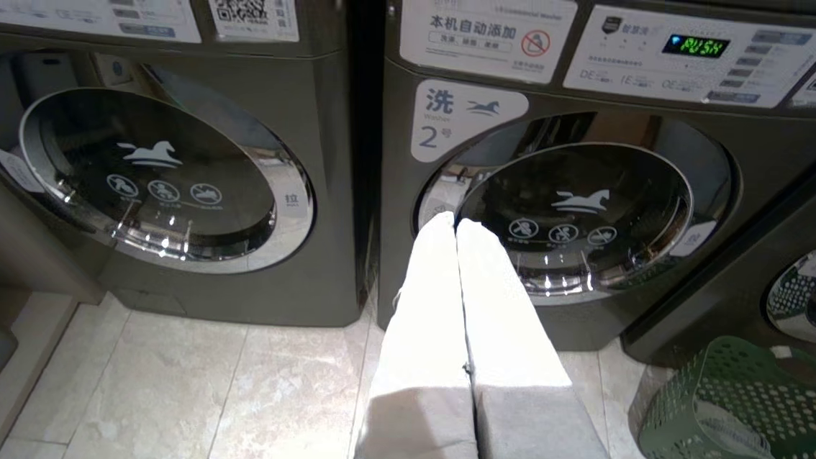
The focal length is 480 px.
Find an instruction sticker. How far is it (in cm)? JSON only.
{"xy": [496, 38], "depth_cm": 55.1}
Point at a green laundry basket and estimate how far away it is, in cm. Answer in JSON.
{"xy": [755, 432], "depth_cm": 121.7}
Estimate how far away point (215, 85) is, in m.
0.64
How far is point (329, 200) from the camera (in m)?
0.86
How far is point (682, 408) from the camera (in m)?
1.11
